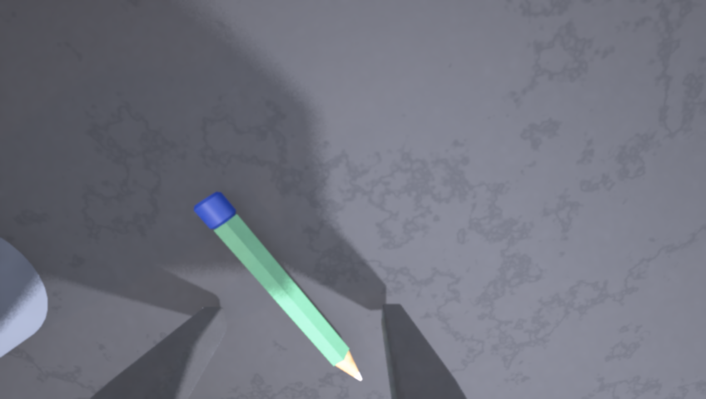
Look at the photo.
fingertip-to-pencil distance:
0.022 meters.
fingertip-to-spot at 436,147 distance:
0.079 meters.
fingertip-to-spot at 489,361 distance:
0.087 meters.
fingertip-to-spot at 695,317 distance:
0.169 meters.
